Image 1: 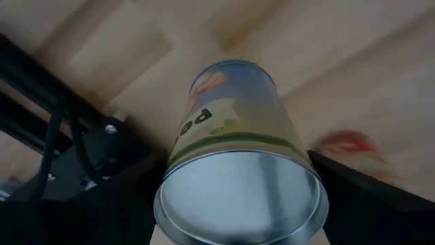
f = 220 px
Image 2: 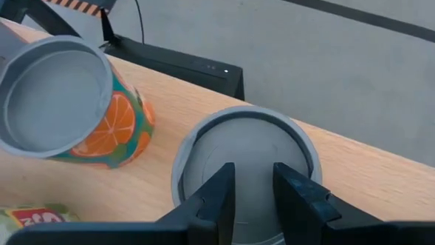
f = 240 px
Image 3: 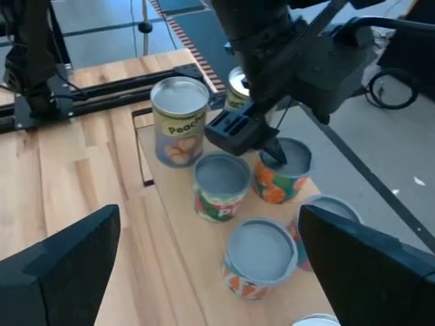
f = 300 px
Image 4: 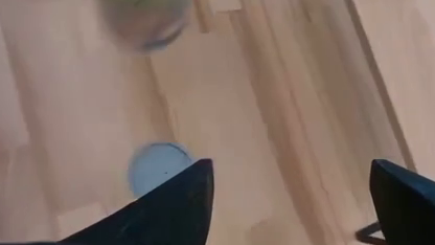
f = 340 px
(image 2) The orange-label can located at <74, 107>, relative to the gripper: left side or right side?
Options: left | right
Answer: left
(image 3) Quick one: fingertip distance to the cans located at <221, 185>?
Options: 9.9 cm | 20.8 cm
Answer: 20.8 cm
